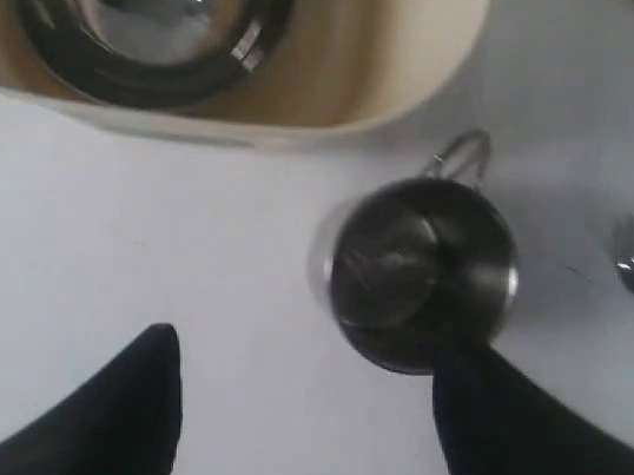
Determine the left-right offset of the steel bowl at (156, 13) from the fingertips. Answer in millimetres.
left: 73 mm
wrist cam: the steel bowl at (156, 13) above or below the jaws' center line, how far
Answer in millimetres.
up: 62 mm
